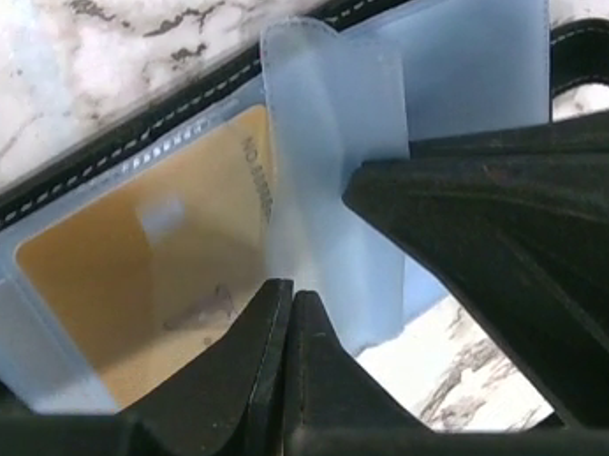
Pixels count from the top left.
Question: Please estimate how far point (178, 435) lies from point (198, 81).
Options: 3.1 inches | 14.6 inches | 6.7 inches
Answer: 3.1 inches

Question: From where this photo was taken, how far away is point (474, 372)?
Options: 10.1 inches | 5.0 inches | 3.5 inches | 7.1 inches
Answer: 10.1 inches

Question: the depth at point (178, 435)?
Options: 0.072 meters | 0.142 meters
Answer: 0.072 meters

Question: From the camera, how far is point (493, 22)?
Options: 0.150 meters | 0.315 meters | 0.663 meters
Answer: 0.150 meters

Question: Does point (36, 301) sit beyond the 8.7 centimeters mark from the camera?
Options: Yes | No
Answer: Yes

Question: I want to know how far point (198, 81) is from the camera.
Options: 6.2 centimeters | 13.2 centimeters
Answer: 13.2 centimeters

